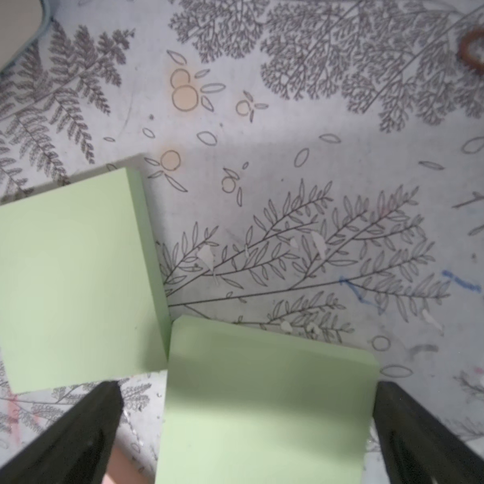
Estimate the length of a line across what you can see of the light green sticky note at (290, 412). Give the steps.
Real span ≈ 7.2 cm
Edges: (165, 399), (369, 421)
Span in the image = √((369 − 165)² + (421 − 399)²) = 205 px
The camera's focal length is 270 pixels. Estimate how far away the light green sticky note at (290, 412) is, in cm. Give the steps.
Distance from the camera = focal length × real span ÷ span in the image = 270 × 7.2 ÷ 205 = 9.5 cm
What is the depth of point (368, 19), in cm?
9.9
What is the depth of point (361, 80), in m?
0.10
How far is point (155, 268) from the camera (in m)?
0.11
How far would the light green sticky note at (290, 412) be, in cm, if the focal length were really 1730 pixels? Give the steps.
Distance from the camera = focal length × real span ÷ span in the image = 1730 × 7.2 ÷ 205 = 60.8 cm
